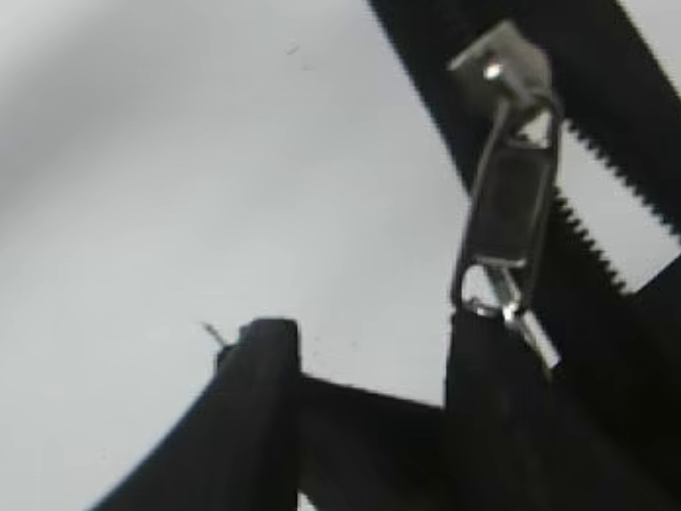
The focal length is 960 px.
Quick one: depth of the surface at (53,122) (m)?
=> Approx. 0.402 m
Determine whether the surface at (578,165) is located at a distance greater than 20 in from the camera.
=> Nope
